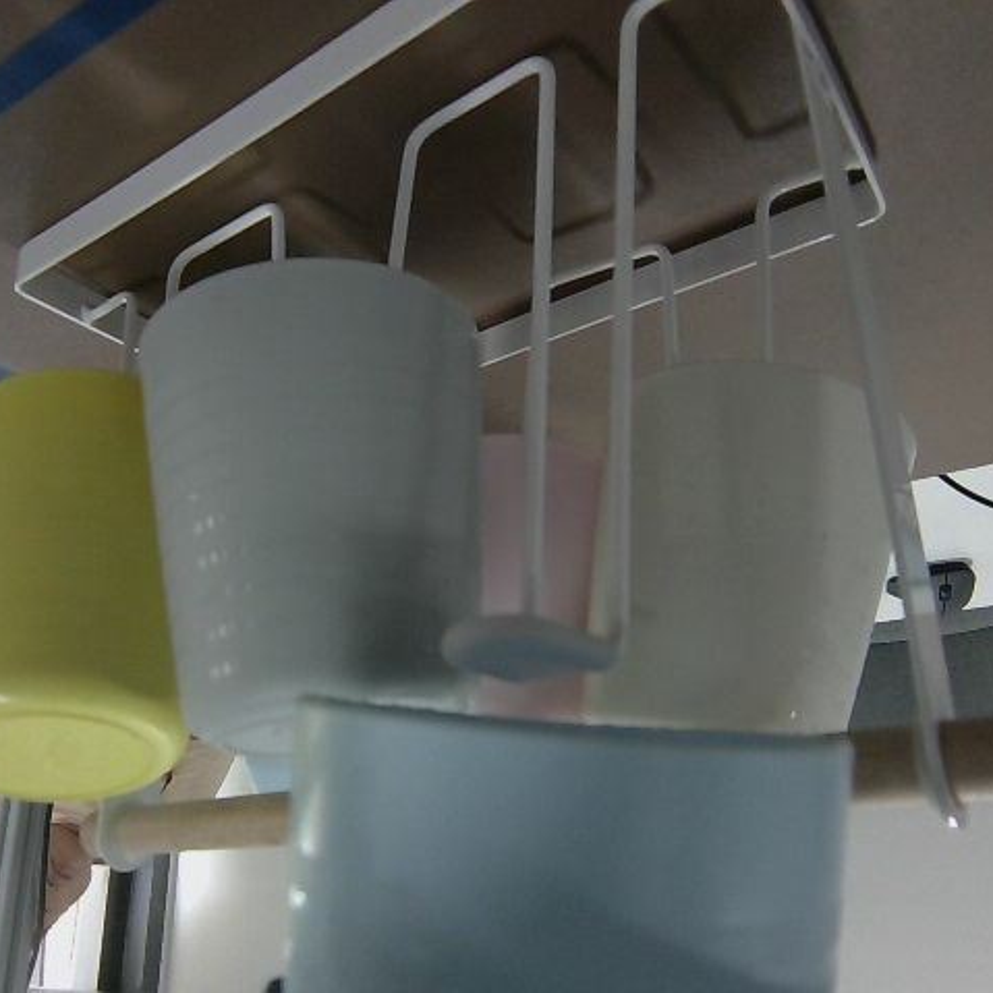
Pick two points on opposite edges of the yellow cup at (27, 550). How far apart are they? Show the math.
Physical span ≈ 9.9 cm
Edge pixels: (5, 383), (60, 798)
Apparent span = √((60 − 5)² + (798 − 383)²) = 419 px
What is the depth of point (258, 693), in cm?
16.5
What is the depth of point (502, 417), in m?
0.408
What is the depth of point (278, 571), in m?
0.167
